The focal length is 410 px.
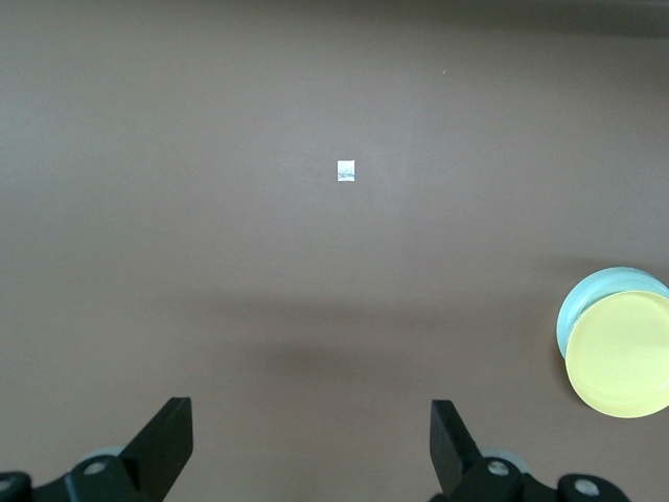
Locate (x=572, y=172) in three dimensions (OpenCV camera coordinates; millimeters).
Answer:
(338, -120, 580)

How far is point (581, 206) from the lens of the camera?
1.917 ft

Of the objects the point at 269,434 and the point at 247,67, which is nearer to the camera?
the point at 247,67

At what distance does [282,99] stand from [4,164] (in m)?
0.42

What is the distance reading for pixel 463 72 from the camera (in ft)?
1.87

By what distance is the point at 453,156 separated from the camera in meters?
0.58

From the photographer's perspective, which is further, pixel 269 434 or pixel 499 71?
pixel 269 434

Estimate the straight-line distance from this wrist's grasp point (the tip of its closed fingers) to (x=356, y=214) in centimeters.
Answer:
44.2

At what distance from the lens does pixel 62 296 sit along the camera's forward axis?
605mm

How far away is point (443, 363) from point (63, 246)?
59.5 cm

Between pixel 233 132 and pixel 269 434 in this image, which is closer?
pixel 233 132

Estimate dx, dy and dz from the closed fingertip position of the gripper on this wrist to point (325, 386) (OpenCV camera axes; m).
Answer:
(-0.008, 0.135, 0.447)

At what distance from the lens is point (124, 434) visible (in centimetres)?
62.3

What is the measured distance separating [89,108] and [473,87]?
552 mm

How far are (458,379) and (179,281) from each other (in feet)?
1.45

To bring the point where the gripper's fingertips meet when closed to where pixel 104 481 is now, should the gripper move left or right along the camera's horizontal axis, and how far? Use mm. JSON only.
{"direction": "left", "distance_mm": 47}

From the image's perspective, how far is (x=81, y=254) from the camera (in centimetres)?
60.0

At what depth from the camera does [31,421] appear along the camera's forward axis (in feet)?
2.04

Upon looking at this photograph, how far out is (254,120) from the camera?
579 millimetres

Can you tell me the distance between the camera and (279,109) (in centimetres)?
57.8

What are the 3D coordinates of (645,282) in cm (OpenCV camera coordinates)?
(43.7, 3.9, 57.0)

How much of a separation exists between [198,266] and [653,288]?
0.66 meters

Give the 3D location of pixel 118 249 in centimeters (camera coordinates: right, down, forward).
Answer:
(-32.6, -0.9, 59.8)

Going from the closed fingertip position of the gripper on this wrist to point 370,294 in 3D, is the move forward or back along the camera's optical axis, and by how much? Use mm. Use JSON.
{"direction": "forward", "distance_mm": 434}

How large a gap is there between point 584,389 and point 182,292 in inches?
23.44
